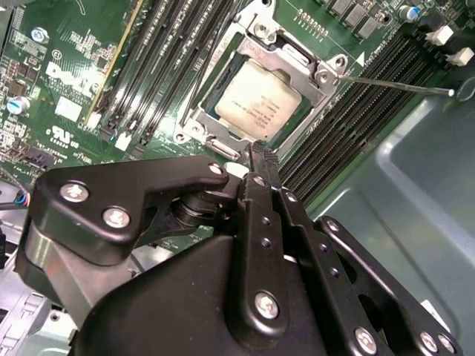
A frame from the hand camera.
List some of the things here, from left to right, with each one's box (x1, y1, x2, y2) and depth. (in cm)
green motherboard: [0, 0, 475, 185], 17.2 cm
cylindrical capacitor: [7, 96, 30, 115], 16.8 cm
black memory slot: [114, 0, 197, 116], 16.5 cm
black memory slot: [128, 1, 210, 134], 16.5 cm
black memory slot: [132, 0, 232, 157], 15.8 cm
black memory slot: [281, 30, 445, 205], 19.9 cm
metal lever: [337, 75, 456, 97], 13.1 cm
cylindrical capacitor: [398, 5, 420, 22], 15.7 cm
white connector: [425, 25, 453, 46], 15.3 cm
white connector: [447, 47, 475, 67], 16.0 cm

